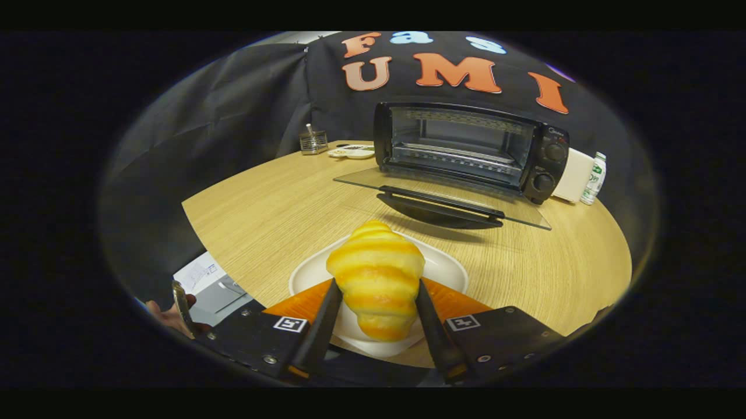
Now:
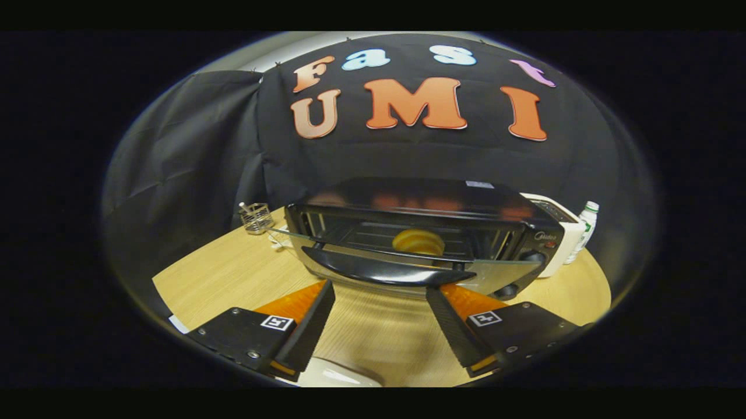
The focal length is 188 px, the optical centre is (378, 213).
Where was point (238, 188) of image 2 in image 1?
[286, 128]
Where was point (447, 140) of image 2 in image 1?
[485, 100]
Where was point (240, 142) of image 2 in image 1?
[291, 93]
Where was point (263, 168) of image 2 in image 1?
[311, 114]
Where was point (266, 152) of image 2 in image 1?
[315, 102]
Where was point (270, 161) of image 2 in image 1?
[318, 109]
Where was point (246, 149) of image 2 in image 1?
[296, 99]
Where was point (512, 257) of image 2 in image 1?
[530, 151]
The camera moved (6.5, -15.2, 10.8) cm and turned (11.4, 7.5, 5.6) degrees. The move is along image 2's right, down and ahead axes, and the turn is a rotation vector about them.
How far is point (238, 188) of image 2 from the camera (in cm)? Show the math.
In image 1: (286, 128)
Lens distortion: too large to triangulate
Depth by eye ≈ 86.2 cm
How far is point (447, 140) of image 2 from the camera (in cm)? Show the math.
In image 1: (485, 100)
Lens distortion: too large to triangulate
Depth by eye ≈ 57.1 cm
